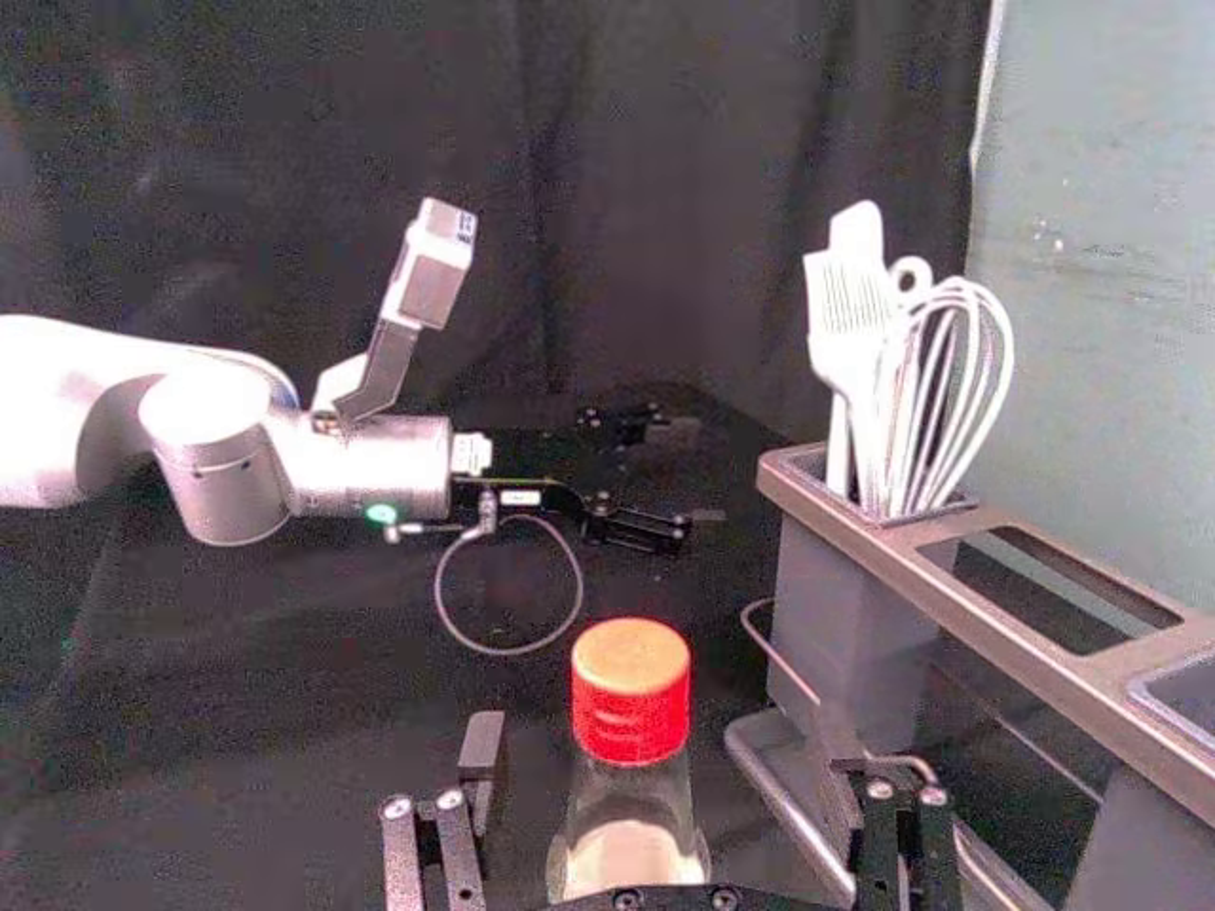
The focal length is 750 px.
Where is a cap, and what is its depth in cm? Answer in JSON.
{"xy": [631, 710], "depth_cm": 17.0}
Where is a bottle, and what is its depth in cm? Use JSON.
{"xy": [631, 834], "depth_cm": 18.1}
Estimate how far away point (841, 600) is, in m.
0.289
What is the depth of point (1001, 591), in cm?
52.8
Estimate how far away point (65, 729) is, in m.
0.382
